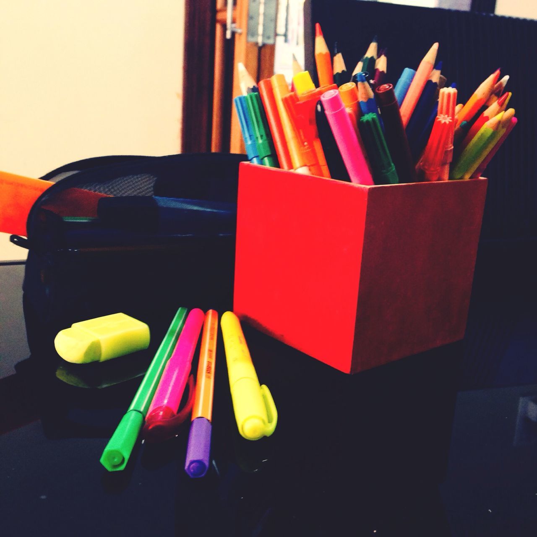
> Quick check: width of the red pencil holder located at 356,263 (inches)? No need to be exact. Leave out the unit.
4
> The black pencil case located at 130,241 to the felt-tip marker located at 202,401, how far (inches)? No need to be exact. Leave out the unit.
6
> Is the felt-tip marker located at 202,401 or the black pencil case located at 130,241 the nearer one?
felt-tip marker
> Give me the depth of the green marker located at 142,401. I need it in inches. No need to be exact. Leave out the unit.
14
